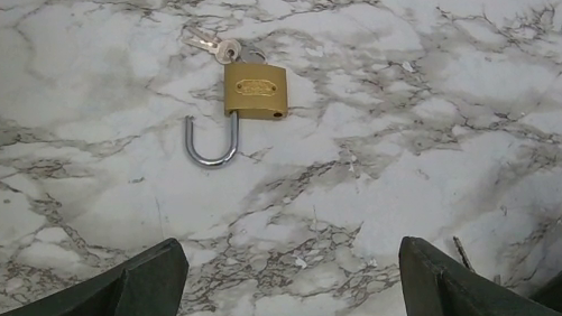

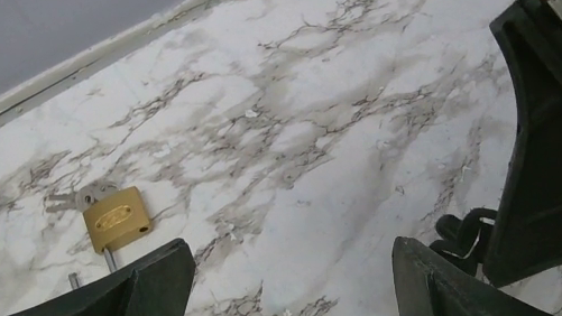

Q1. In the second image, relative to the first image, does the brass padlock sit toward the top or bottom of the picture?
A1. bottom

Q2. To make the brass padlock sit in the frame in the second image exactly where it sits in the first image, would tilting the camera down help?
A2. yes

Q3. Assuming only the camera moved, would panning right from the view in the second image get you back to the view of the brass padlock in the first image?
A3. no

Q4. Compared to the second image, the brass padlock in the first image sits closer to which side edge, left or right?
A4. right

